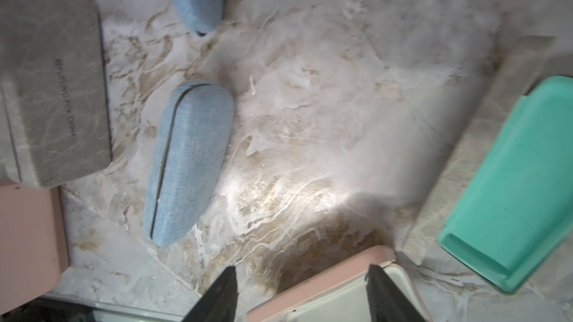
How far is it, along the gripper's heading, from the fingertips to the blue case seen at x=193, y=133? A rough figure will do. roughly 10 centimetres
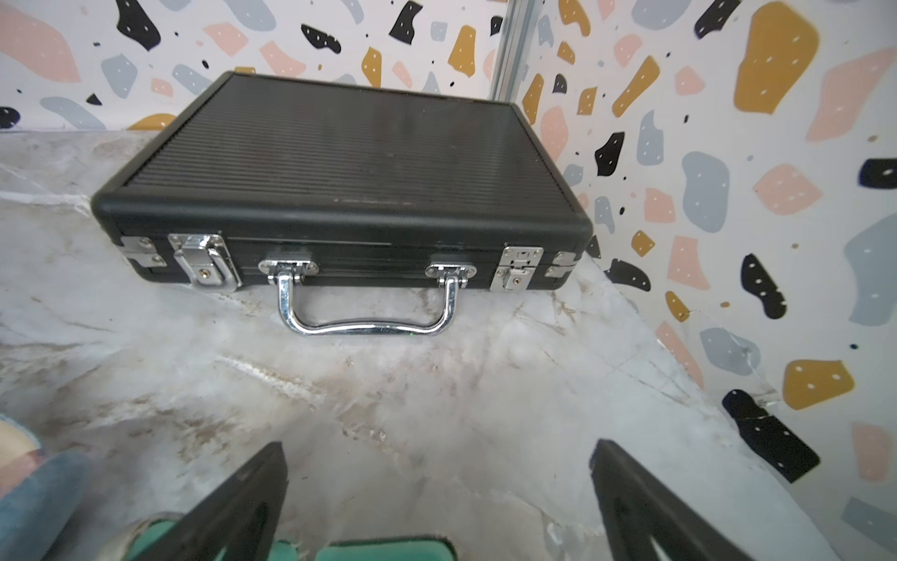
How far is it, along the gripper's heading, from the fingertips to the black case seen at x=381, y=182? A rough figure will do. roughly 15 centimetres
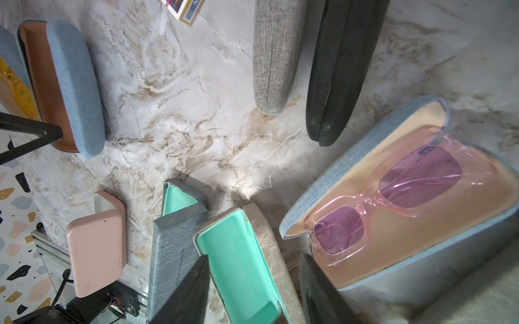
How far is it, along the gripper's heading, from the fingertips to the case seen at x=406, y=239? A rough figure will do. roughly 4 centimetres
